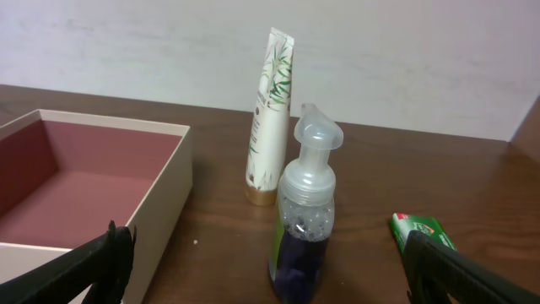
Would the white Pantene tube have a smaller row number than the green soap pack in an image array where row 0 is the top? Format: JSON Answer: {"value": "yes"}
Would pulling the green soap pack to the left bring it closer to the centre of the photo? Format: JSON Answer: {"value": "yes"}
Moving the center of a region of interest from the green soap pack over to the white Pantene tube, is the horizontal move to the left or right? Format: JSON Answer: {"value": "left"}
